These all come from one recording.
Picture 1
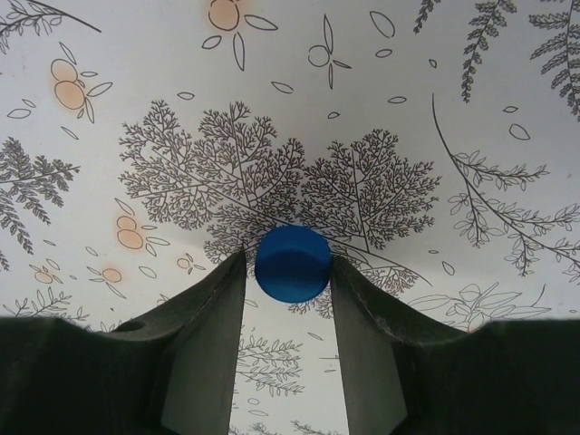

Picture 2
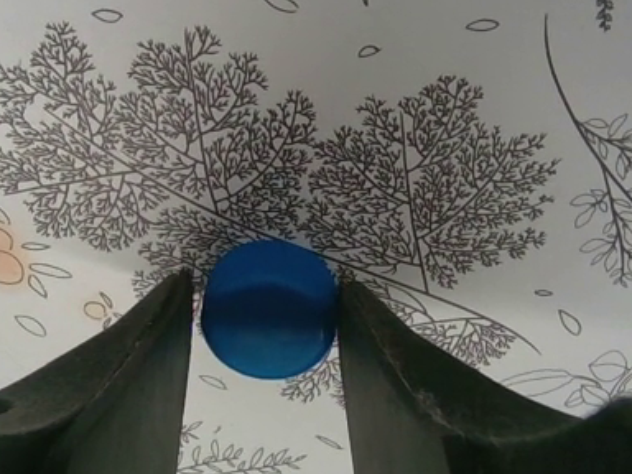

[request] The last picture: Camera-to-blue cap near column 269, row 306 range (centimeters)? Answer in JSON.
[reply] {"estimate_cm": 13.7}
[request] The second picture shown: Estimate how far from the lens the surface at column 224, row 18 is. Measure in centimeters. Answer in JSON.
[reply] {"estimate_cm": 12.0}
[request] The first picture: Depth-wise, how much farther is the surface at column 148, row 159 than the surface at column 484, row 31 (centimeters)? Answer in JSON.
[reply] {"estimate_cm": 2.7}
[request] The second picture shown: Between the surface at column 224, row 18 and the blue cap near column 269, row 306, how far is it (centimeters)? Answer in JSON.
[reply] {"estimate_cm": 5.9}
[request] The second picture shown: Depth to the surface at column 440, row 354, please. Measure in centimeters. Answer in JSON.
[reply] {"estimate_cm": 10.0}
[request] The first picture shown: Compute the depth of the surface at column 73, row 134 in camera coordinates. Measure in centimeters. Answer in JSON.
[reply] {"estimate_cm": 13.0}
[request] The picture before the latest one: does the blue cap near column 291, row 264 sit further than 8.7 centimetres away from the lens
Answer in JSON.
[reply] {"estimate": true}
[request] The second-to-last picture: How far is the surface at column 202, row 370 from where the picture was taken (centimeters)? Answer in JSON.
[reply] {"estimate_cm": 7.6}
